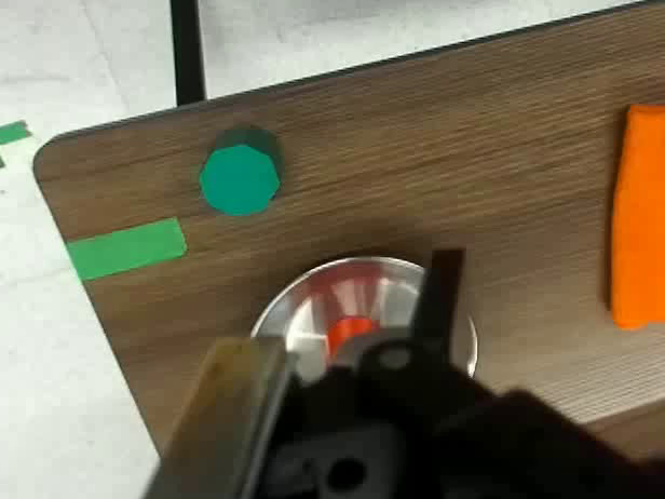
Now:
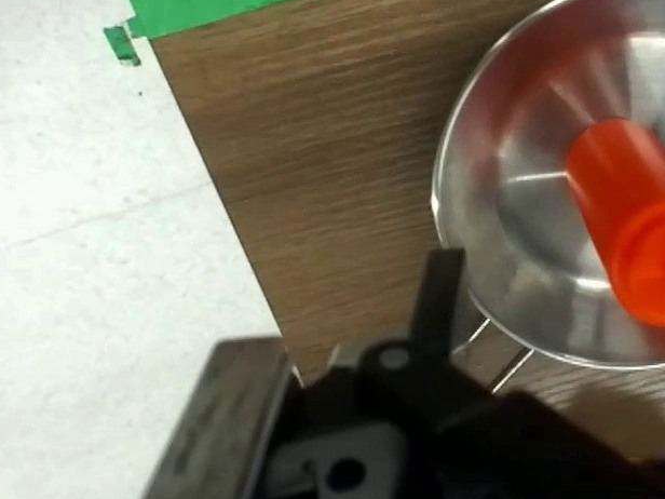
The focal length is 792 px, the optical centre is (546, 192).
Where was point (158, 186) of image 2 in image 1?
[14, 271]
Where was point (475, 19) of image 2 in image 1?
[274, 268]
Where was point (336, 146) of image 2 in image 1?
[190, 332]
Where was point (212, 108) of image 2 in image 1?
[118, 316]
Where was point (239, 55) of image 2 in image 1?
[134, 287]
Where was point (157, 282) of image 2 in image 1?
[8, 356]
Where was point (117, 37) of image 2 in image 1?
out of view
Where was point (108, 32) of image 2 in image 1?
out of view
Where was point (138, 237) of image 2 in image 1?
out of view
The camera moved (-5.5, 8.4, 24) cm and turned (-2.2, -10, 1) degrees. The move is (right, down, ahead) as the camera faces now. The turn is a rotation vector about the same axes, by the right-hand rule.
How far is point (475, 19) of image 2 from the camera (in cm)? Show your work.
Same point in image 1: (274, 268)
Lens distortion: small
With the camera's turn undone = (274, 268) rotated by (2.2, 10, -1) degrees = (423, 238)
Disparity in y = 238 - 19 = 219 px
Pixels from centre = 238 - 192 = 46 px
Depth = (focal length × move down - pixels from centre × move ahead) / disparity = (792 × 8.4 - 46 × 24) / 219 = (6652.8 - 1104) / 219 = 5548.8 / 219 = 25.3 cm
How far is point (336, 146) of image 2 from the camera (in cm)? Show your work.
Same point in image 1: (190, 332)
Lens distortion: small
With the camera's turn undone = (190, 332) rotated by (2.2, 10, -1) degrees = (349, 298)
Disparity in y = 298 - 146 = 152 px
Pixels from centre = 298 - 192 = 106 px
Depth = (focal length × move down - pixels from centre × move ahead) / disparity = (792 × 8.4 - 106 × 24) / 152 = (6652.8 - 2544) / 152 = 4108.8 / 152 = 27.0 cm
